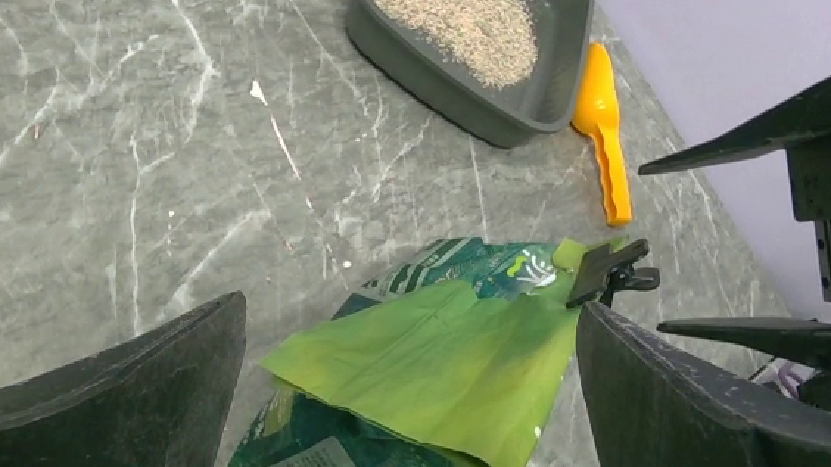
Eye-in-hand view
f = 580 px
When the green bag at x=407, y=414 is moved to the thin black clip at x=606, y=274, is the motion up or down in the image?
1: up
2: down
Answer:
1
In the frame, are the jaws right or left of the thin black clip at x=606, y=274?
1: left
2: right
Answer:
1
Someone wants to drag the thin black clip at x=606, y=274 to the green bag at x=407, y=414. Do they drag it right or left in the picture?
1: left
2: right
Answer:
1
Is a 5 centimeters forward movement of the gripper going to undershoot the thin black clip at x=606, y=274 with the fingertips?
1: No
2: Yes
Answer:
2
